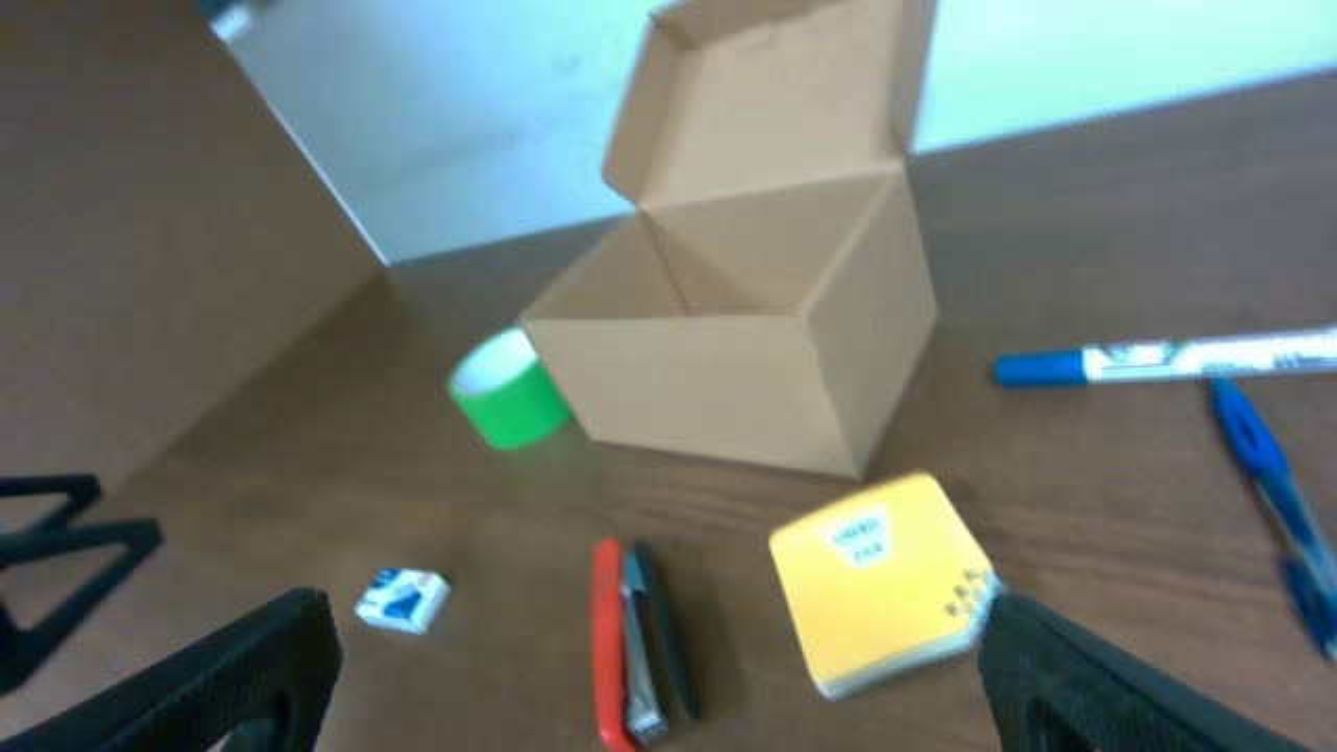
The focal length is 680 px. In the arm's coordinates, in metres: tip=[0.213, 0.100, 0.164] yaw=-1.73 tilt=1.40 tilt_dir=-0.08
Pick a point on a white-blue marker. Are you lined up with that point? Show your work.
White-blue marker: pixel (1287, 351)
Spot straight below the gripper: below the image
Offset right in the image ≈ 0.206 m
Offset up in the image ≈ 0.175 m
Image right, in the arm's axes = (cos(yaw), sin(yaw)) = (cos(-1.73), sin(-1.73)) = (-0.159, -0.987)
Image up, in the arm's axes = (-sin(yaw), cos(yaw)) = (0.987, -0.159)
Move = offset right * image right + offset up * image up = 0.206 * (-0.159, -0.987) + 0.175 * (0.987, -0.159) = (0.140, -0.231) m
New position = tip + move = (0.213, 0.100) + (0.140, -0.231) = (0.353, -0.131) m
Distance to move = sqrt(0.140^2 + (-0.231)^2) = 0.270 m
Lined up (within 0.02 m)? 0.270 >= 0.02, so no
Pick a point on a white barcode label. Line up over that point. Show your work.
White barcode label: pixel (861, 533)
Spot straight below the gripper: below the image
Offset right in the image ≈ 0.021 m
Offset up in the image ≈ 0.143 m
Image right, in the arm's axes = (cos(yaw), sin(yaw)) = (cos(-1.73), sin(-1.73)) = (-0.159, -0.987)
Image up, in the arm's axes = (-sin(yaw), cos(yaw)) = (0.987, -0.159)
Move = offset right * image right + offset up * image up = 0.021 * (-0.159, -0.987) + 0.143 * (0.987, -0.159) = (0.138, -0.043) m
New position = tip + move = (0.213, 0.100) + (0.138, -0.043) = (0.351, 0.057) m
Distance to move = sqrt(0.138^2 + (-0.043)^2) = 0.145 m
Already lined up (within 0.02 m)? 0.145 >= 0.02, so no
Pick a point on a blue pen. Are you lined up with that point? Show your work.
Blue pen: pixel (1306, 565)
Spot straight below the gripper: below the image
Offset right in the image ≈ 0.155 m
Offset up in the image ≈ 0.090 m
Image right, in the arm's axes = (cos(yaw), sin(yaw)) = (cos(-1.73), sin(-1.73)) = (-0.159, -0.987)
Image up, in the arm's axes = (-sin(yaw), cos(yaw)) = (0.987, -0.159)
Move = offset right * image right + offset up * image up = 0.155 * (-0.159, -0.987) + 0.090 * (0.987, -0.159) = (0.064, -0.167) m
New position = tip + move = (0.213, 0.100) + (0.064, -0.167) = (0.277, -0.067) m
Distance to move = sqrt(0.064^2 + (-0.167)^2) = 0.179 m
Lined up (within 0.02 m)? 0.179 >= 0.02, so no
